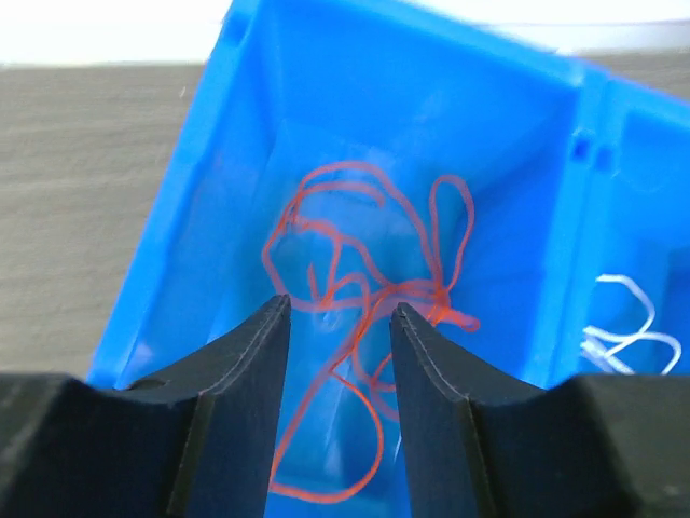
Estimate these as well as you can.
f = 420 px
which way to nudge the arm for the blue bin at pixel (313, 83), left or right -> Left.
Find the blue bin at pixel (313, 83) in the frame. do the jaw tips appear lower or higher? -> Lower.
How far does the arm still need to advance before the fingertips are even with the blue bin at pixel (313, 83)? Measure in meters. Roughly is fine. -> Around 0.12 meters.
